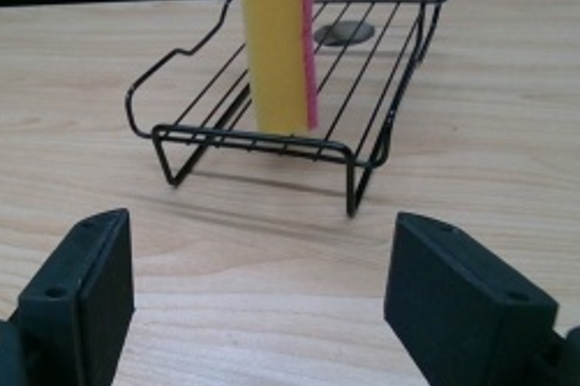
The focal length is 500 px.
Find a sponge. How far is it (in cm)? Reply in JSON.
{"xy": [283, 52], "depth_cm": 22.6}
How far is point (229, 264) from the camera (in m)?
0.249
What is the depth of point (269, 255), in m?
0.248
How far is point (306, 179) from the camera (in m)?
0.285
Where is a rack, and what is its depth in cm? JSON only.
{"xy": [373, 28], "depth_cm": 40.6}
